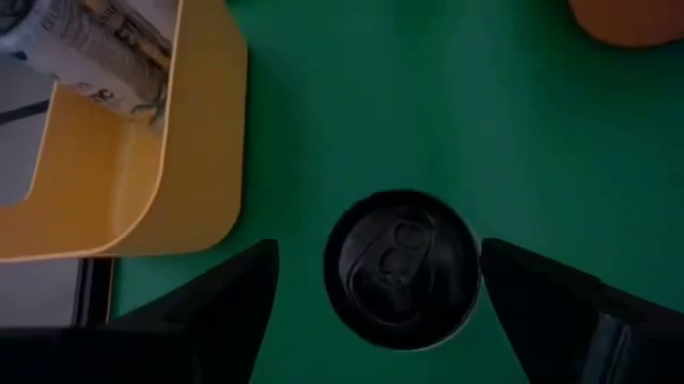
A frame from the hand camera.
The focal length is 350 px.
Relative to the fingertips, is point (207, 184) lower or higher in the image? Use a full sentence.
In the image, point (207, 184) appears higher than the fingertips.
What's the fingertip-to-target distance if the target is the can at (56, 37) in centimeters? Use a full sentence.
Measured at the fingertips, my distance to the can at (56, 37) is 27.7 centimeters.
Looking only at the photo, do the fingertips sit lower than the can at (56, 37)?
Yes.
